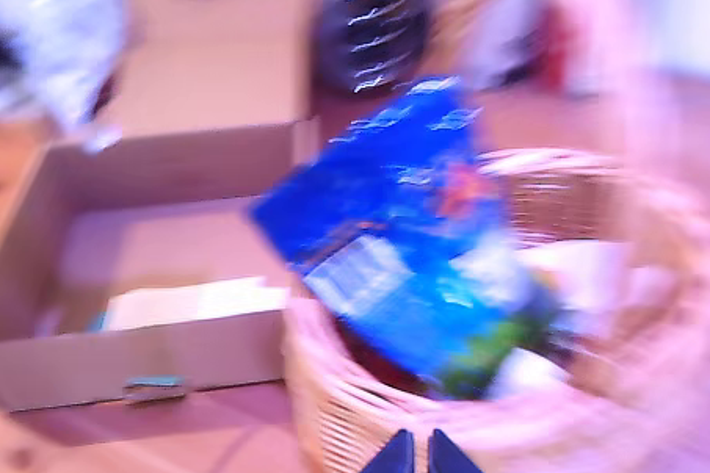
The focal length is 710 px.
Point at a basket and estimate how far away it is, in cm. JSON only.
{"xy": [633, 392], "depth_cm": 29.6}
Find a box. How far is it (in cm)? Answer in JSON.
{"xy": [39, 237], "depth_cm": 50.9}
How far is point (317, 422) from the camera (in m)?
0.336
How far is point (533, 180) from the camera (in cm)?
40.0
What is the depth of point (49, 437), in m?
0.433
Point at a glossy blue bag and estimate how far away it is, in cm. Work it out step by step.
Location: (398, 252)
Endpoints: (342, 321), (497, 194)
Span in the image = √((497 - 342)² + (321 - 194)²) = 200 px
Physical span ≈ 9.4 cm
Depth = focal length × physical span / span in the image = 710 × 9.4 / 200 = 33.4 cm
